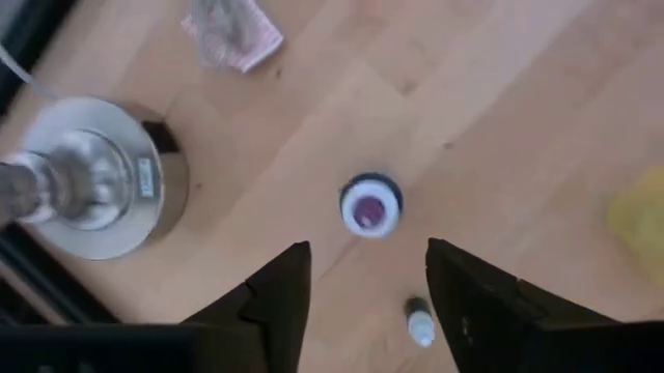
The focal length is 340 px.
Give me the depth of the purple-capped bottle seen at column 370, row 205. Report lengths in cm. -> ~24.8 centimetres
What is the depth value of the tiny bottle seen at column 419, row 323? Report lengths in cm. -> ~24.0 centimetres
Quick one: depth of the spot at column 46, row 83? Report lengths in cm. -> ~28.4 centimetres
